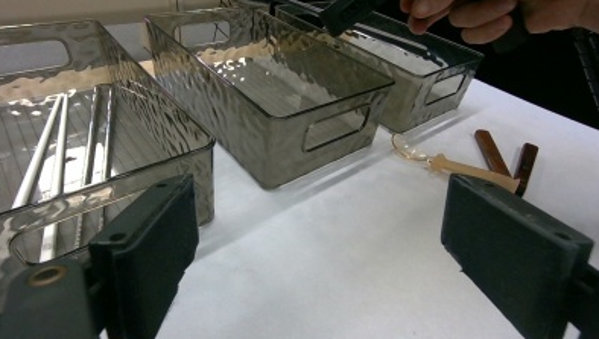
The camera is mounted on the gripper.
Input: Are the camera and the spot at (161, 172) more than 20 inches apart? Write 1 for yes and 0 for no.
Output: 0
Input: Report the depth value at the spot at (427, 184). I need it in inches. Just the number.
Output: 13.1
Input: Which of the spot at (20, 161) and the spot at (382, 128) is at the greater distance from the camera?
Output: spot at (382, 128)
